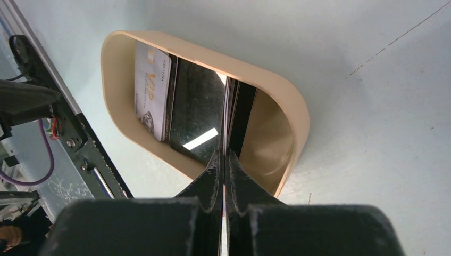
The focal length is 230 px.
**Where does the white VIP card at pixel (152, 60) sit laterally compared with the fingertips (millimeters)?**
left 61 millimeters

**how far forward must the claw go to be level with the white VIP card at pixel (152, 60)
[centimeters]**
8.4 centimeters

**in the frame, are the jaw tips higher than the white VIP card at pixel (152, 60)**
no

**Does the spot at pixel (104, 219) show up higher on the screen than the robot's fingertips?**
no

